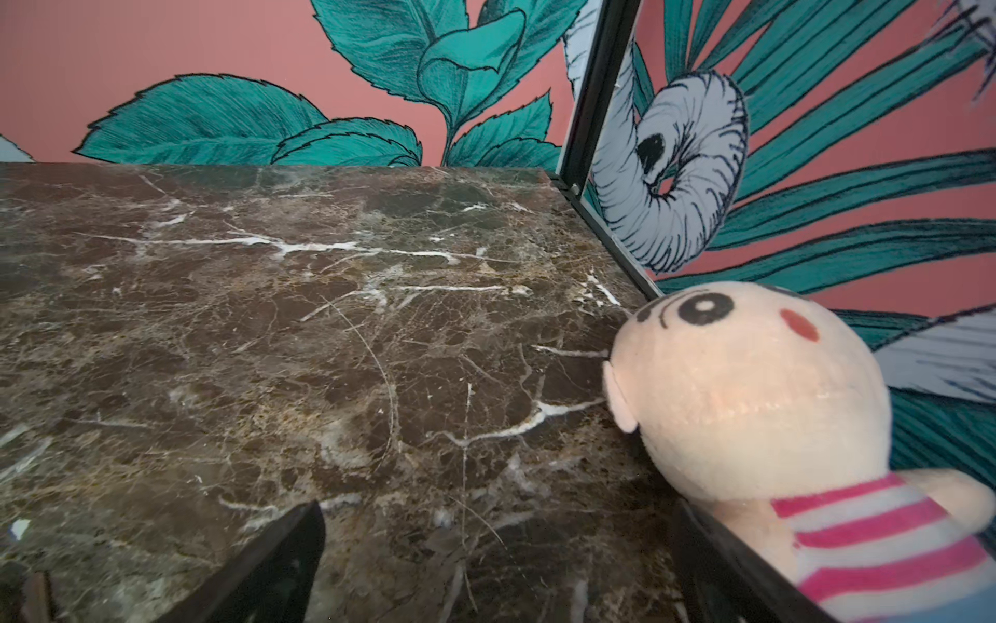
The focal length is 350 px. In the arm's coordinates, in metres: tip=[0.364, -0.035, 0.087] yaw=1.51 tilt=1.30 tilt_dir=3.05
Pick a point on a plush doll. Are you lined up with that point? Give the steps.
Plush doll: pixel (754, 404)
Going straight down, the gripper lands at: (469, 595)
Offset right in the image ≈ 0.096 m
Offset up in the image ≈ 0.039 m
Image right, in the arm's axes = (cos(yaw), sin(yaw)) = (cos(1.51), sin(1.51)) = (0.061, 0.998)
Image up, in the arm's axes = (-sin(yaw), cos(yaw)) = (-0.998, 0.061)
Move = offset right × image right + offset up × image up = 0.096 × (0.061, 0.998) + 0.039 × (-0.998, 0.061) = (-0.033, 0.098) m
Goal = tip + move = (0.364, -0.035) + (-0.033, 0.098) = (0.331, 0.063) m
Distance to move = √((-0.033)² + 0.098²) = 0.103 m
Lined up (within 0.02 m)? 0.103 ≥ 0.02, so no
